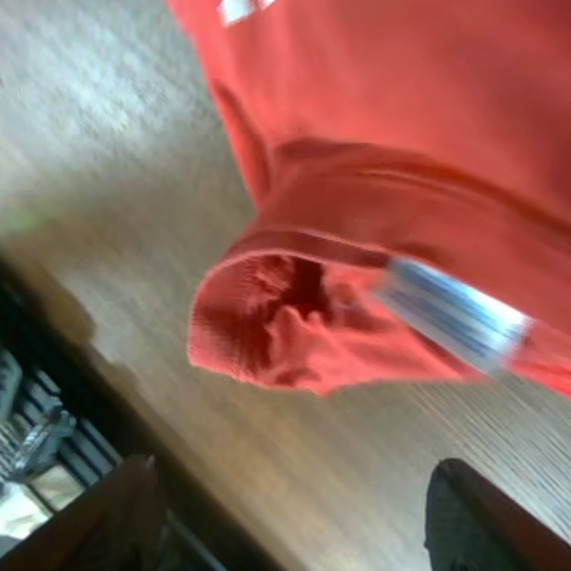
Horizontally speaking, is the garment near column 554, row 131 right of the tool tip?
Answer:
Yes
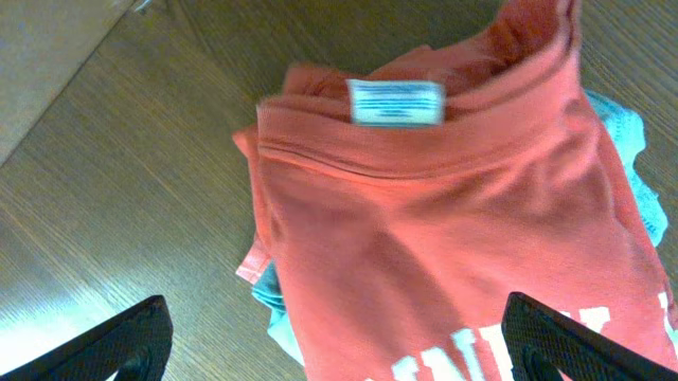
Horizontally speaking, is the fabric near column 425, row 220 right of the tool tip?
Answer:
Yes
